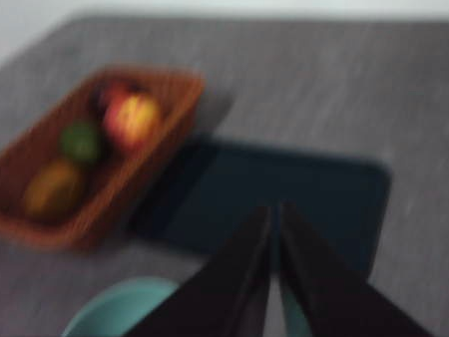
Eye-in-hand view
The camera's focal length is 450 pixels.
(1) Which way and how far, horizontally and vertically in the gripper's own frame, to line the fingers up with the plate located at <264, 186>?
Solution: left: 0.3 in, down: 7.9 in
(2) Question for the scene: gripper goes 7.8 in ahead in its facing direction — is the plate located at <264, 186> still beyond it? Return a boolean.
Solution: true
